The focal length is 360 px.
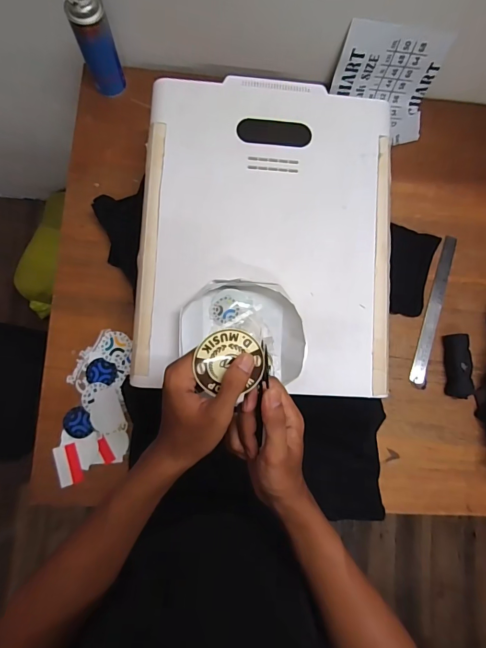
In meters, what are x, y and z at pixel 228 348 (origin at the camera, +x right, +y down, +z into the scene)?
(-0.013, 0.023, 0.335)

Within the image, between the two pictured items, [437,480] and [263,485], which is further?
[437,480]

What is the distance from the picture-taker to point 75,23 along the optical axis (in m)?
0.643

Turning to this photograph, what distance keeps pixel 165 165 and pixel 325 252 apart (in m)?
0.291

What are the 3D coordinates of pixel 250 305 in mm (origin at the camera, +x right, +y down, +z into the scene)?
(12, -28, 559)

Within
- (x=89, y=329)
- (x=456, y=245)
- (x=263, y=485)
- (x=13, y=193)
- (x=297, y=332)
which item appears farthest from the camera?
(x=13, y=193)

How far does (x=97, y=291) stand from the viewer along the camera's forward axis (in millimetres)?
718

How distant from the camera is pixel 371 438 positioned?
687mm

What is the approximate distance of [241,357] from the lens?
1.093ft

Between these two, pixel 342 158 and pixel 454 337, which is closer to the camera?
pixel 342 158

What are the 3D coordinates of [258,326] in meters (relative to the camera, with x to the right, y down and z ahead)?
(0.024, 0.005, 0.558)

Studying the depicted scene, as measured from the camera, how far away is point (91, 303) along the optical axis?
71.4cm

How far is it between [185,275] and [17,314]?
1233mm

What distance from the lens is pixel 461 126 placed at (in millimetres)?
812

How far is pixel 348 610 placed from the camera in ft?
1.158

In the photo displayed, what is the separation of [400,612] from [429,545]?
28.9cm

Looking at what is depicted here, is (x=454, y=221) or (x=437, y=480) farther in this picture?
(x=454, y=221)

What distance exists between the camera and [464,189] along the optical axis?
807 millimetres

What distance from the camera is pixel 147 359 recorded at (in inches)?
21.59

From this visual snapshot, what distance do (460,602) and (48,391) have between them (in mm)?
1807

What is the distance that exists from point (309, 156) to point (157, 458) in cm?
51.7

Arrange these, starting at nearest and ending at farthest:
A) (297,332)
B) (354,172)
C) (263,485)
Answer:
(263,485), (297,332), (354,172)

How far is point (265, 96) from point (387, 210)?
27.6 centimetres
